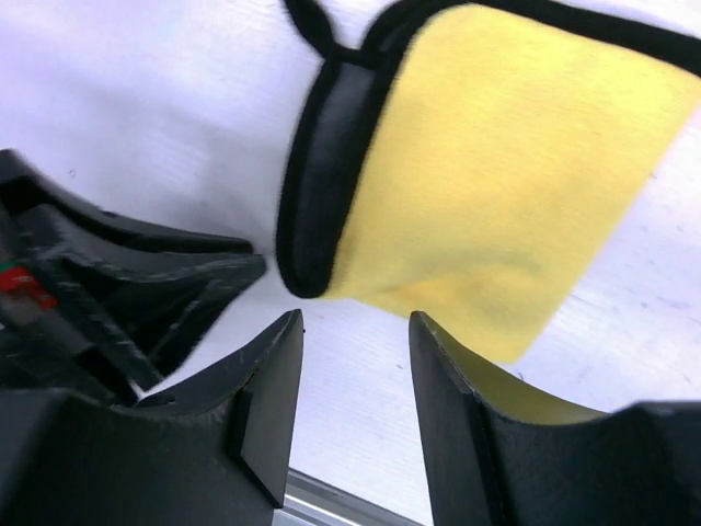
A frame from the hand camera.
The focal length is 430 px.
**in the photo, does the yellow cloth at pixel (521,132) have to go down or up to get to the black edging at pixel (388,38)?
(a) down
(b) up**
(b)

**How should the gripper move sideways to line up with the yellow cloth at pixel (521,132): to the left or to the right?
(a) right
(b) left**
(a)

**Should the gripper translate right or left in the image frame to increase separation from the black edging at pixel (388,38)?
(a) left
(b) right**
(a)

**Would the gripper fingertips undershoot the yellow cloth at pixel (521,132) given a forward move of 45 mm?
(a) No
(b) Yes**
(b)

**Does forward motion of 170 mm put the gripper's fingertips on the far side of the point level with the black edging at pixel (388,38)?
(a) Yes
(b) No**
(a)

